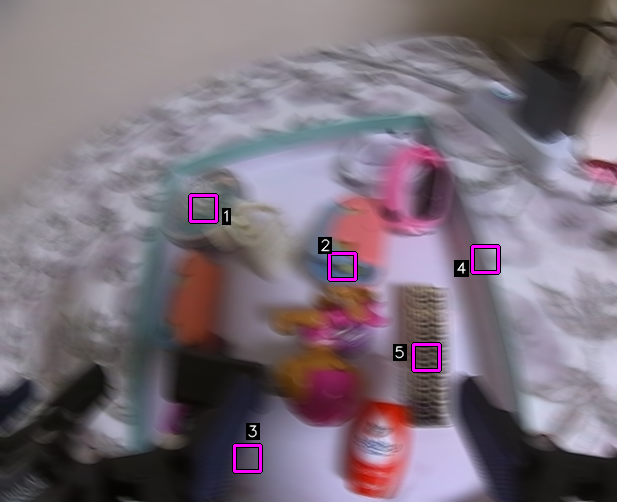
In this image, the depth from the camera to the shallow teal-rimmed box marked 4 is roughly 16 cm.
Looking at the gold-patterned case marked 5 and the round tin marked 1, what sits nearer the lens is the gold-patterned case.
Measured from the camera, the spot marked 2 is 17 cm away.
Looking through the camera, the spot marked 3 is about 16 cm away.
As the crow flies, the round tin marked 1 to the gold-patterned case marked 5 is 19 cm.
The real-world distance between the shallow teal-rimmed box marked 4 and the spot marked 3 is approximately 19 cm.
